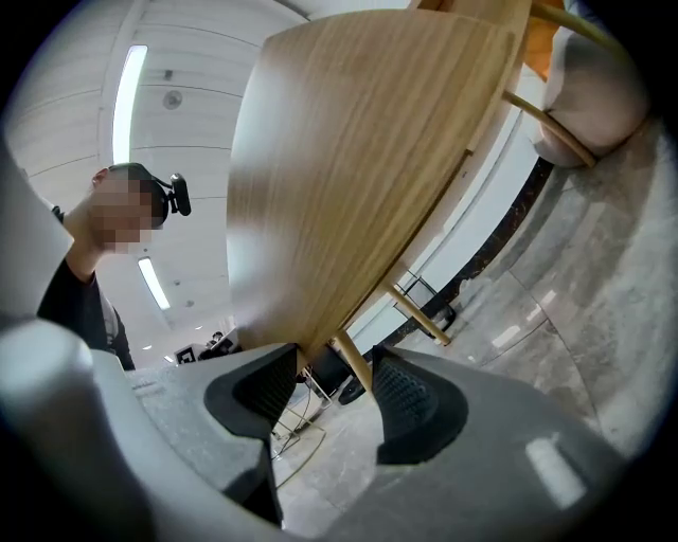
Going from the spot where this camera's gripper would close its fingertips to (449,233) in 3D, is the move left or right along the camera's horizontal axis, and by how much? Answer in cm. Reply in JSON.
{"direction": "right", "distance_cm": 63.9}

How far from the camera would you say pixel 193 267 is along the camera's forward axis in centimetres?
225.9

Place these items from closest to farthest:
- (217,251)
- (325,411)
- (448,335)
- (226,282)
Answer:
1. (448,335)
2. (325,411)
3. (217,251)
4. (226,282)

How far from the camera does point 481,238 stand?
2.202 ft

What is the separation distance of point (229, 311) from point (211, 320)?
1.711 feet

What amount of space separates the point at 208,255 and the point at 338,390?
2887 millimetres

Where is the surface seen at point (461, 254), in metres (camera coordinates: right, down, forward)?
(0.694, -0.074, 0.760)

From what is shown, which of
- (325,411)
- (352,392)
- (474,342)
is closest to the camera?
(474,342)

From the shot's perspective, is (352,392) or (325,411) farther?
(325,411)

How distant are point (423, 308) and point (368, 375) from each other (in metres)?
0.798

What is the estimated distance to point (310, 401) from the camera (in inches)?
40.29

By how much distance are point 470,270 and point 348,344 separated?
82.5 cm

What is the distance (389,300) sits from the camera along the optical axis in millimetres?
1170

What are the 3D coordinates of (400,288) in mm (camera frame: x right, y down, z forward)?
(432, 139, 1031)

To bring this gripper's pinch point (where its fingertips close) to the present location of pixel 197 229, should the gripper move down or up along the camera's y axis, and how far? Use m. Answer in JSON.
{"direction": "up", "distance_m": 0.648}

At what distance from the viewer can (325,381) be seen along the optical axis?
1516 millimetres

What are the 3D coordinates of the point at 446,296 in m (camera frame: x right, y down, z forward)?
(0.663, 0.176, 0.851)

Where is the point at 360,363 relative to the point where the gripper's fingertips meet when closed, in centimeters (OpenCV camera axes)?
(6.0, 16.2, 21.9)

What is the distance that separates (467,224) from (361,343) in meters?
1.325

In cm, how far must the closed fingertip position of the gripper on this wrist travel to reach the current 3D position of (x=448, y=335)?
70.7

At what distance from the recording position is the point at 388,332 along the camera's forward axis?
124.1 centimetres

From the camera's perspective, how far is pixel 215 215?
2062 millimetres

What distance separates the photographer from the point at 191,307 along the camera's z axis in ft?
8.757

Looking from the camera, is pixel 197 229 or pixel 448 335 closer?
pixel 448 335

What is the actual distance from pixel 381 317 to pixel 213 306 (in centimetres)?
385.2

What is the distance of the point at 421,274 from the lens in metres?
0.948

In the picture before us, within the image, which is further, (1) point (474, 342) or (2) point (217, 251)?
(2) point (217, 251)
